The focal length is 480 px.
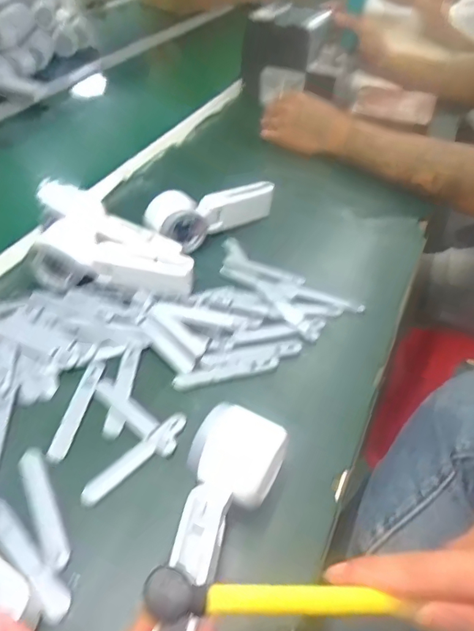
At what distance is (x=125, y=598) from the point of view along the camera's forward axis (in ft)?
1.041

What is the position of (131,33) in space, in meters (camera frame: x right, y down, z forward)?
(-0.355, -0.949, 1.617)

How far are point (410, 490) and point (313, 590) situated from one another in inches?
7.49

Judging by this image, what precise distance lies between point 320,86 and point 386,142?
0.217 meters

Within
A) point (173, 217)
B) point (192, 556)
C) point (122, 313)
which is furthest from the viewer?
point (173, 217)

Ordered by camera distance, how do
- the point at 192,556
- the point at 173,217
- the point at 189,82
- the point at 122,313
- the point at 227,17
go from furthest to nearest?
1. the point at 189,82
2. the point at 227,17
3. the point at 173,217
4. the point at 122,313
5. the point at 192,556

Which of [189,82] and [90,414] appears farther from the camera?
[189,82]

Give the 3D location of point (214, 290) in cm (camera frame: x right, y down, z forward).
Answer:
(-2.4, -2.6, 50.2)

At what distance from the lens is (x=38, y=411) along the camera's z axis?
0.404 m

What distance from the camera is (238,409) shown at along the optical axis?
1.140ft

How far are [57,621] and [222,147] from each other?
2.474 feet

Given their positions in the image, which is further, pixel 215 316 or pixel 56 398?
pixel 215 316

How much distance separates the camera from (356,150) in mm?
716

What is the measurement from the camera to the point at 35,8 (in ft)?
3.607

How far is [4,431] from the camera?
15.28 inches

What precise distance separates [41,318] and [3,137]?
1168mm

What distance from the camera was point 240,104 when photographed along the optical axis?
0.847 meters

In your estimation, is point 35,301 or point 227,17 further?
point 227,17

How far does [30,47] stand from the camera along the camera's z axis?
3.350 feet

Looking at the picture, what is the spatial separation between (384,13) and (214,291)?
1.372 m

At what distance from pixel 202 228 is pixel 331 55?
511 mm

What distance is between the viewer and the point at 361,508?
1.446ft

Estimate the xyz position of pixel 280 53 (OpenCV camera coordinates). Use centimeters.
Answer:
(7.4, -45.1, 82.8)
